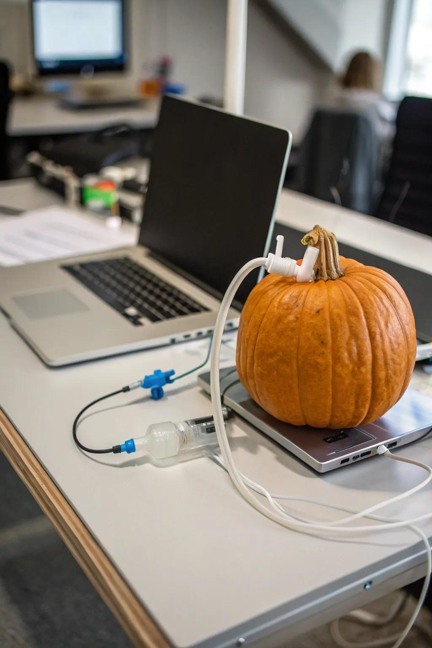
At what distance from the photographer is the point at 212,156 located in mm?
1087

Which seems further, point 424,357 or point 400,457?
point 424,357

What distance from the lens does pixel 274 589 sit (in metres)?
0.55

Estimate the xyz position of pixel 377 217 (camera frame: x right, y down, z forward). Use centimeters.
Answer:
(55, -36, 221)

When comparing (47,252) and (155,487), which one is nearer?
(155,487)

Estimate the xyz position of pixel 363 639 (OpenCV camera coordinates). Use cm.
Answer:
(29, 61, 125)

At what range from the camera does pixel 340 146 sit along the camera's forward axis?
284 cm

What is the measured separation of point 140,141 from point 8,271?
2.37m

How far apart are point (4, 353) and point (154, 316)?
0.23 metres

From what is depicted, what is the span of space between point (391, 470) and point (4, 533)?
1159 mm

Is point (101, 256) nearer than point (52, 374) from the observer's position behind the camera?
No

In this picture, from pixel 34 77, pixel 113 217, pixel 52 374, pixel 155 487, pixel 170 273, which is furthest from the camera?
pixel 34 77

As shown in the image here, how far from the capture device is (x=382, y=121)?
3.26 m

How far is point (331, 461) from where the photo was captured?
69 cm

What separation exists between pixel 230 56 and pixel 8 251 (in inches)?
29.2

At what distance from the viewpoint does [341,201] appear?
6.34ft

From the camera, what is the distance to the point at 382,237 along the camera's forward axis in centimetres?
141

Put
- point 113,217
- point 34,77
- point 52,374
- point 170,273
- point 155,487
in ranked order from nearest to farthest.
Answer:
point 155,487 < point 52,374 < point 170,273 < point 113,217 < point 34,77

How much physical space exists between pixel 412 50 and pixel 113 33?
224 centimetres

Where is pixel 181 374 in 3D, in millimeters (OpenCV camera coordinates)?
(-48, 69, 894)

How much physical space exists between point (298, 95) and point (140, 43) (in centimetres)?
123

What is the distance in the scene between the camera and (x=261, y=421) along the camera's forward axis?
0.76 meters

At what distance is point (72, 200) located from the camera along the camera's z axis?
1.64 meters
